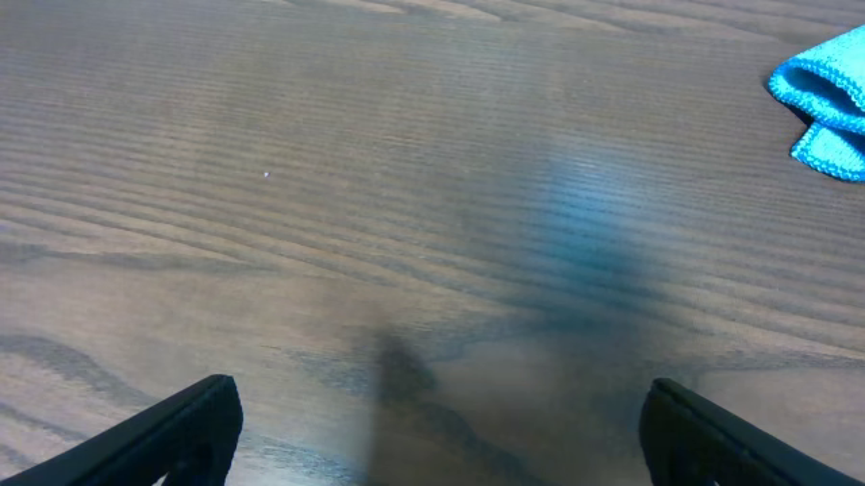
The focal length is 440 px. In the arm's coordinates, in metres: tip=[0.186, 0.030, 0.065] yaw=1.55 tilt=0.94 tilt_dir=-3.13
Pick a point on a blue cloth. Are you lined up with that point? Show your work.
Blue cloth: pixel (818, 81)
Going straight down, the gripper lands at: (441, 431)
Gap right in the picture ≈ 0.183 m
Gap up in the picture ≈ 0.155 m
Picture right, in the arm's axes = (cos(yaw), sin(yaw)) = (cos(1.55), sin(1.55)) = (0.021, 1.000)
Picture up, in the arm's axes = (-sin(yaw), cos(yaw)) = (-1.000, 0.021)
Move = gap right × picture right + gap up × picture up = 0.183 × (0.021, 1.000) + 0.155 × (-1.000, 0.021) = (-0.151, 0.186) m
Target = tip + move = (0.186, 0.030) + (-0.151, 0.186) = (0.035, 0.216) m
Distance to move = √((-0.151)² + 0.186²) = 0.240 m
Lined up (within 0.02 m)? 0.240 ≥ 0.02, so no
